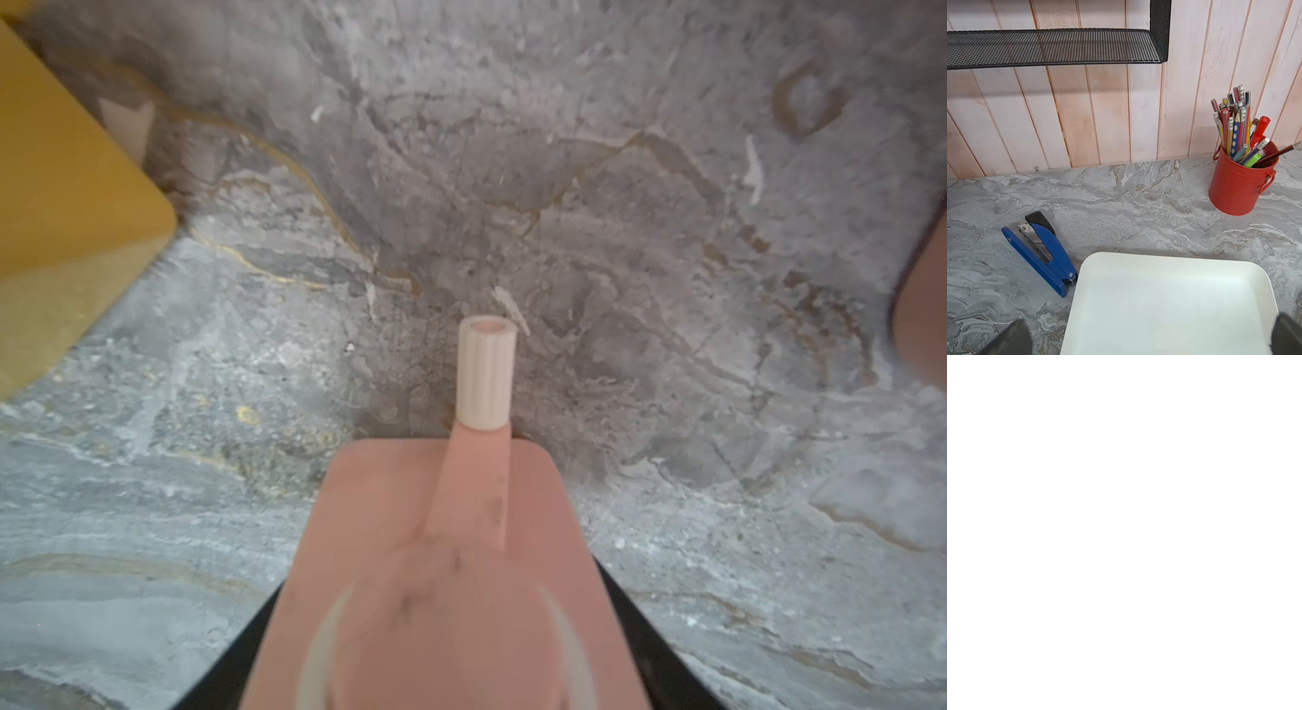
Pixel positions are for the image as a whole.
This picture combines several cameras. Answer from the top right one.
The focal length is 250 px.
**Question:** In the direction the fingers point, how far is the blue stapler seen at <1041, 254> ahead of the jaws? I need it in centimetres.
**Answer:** 23.3 centimetres

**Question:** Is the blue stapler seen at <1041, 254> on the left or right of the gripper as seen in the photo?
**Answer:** left

